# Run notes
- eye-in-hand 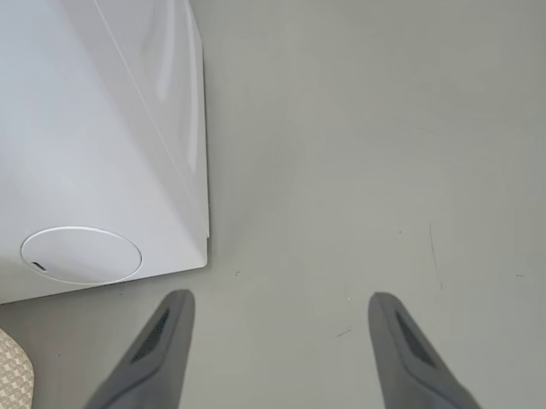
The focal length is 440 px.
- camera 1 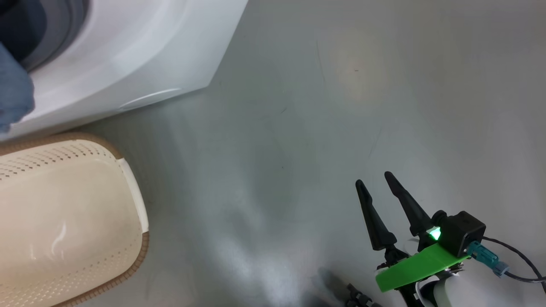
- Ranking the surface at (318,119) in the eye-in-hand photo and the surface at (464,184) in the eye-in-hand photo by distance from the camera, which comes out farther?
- The surface at (318,119) in the eye-in-hand photo
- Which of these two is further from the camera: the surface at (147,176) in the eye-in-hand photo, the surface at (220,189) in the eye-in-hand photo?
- The surface at (220,189) in the eye-in-hand photo
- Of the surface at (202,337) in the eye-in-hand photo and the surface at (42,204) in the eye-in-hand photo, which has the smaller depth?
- The surface at (42,204) in the eye-in-hand photo
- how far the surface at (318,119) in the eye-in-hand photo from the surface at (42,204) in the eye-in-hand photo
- Around 33.4 centimetres
